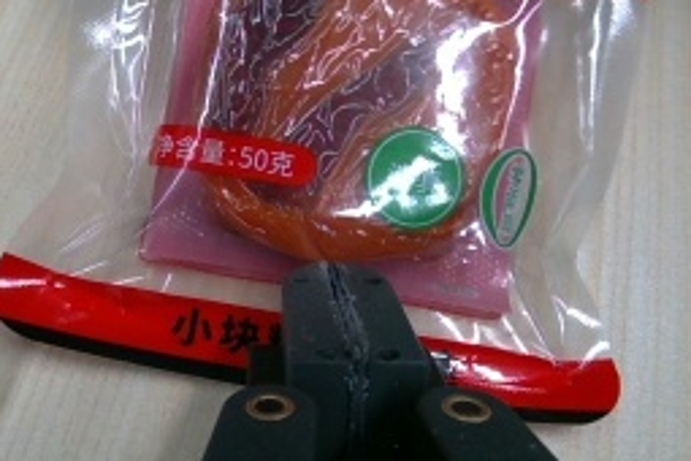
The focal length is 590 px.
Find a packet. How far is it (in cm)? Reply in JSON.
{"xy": [348, 107], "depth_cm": 9.3}
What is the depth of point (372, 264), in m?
0.095
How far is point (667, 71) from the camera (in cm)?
15.0
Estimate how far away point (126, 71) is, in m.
0.128
